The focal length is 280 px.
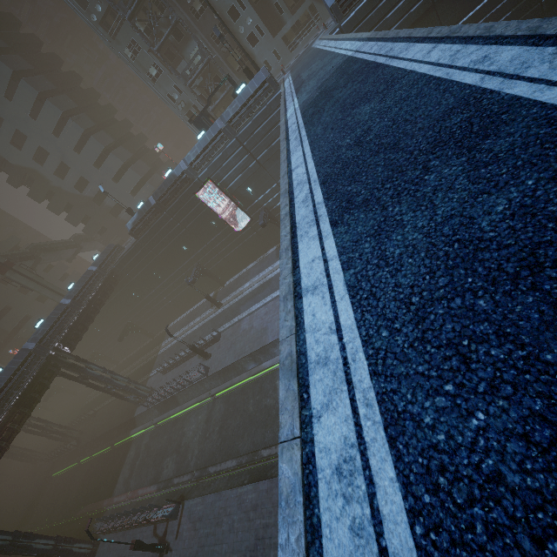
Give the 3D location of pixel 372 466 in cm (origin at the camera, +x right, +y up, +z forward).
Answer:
(72, -144, 213)

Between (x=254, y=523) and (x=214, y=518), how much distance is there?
12.0 ft

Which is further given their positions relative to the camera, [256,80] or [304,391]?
[256,80]

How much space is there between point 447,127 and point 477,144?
0.81 metres

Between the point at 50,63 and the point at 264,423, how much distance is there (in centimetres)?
5799

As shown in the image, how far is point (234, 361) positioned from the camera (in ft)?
86.3

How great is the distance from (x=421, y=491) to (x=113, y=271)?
4297 cm

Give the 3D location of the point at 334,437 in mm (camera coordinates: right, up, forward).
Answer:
(498, -1409, 2471)

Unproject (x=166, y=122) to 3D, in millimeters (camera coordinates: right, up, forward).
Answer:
(-26327, 36776, 65562)

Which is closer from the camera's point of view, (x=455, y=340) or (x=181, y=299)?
(x=455, y=340)

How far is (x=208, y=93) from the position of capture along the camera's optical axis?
35.6 m

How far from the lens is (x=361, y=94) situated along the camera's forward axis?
762cm

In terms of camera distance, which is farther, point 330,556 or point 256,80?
point 256,80

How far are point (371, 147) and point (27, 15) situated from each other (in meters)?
83.7

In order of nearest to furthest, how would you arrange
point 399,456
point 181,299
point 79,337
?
point 399,456
point 79,337
point 181,299

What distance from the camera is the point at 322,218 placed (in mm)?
5008

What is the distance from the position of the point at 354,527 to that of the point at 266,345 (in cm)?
2302

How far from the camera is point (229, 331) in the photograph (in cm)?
3047

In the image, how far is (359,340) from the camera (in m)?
2.89

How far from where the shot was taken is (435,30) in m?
6.55

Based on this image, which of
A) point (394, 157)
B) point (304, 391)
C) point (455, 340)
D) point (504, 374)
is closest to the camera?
point (504, 374)

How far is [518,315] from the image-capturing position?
206 cm

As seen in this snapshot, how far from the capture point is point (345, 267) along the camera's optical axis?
12.3ft
